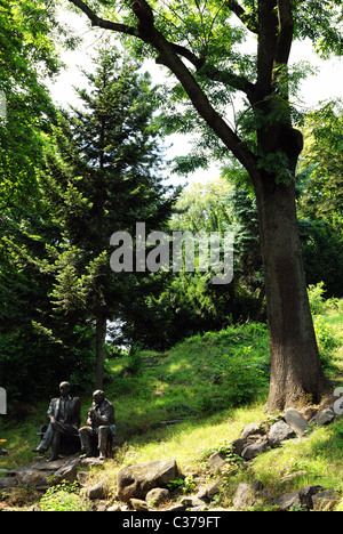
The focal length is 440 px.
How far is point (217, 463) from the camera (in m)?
6.258
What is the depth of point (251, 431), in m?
6.887
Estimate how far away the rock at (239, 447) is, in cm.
649.6
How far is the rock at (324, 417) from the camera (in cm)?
652.0
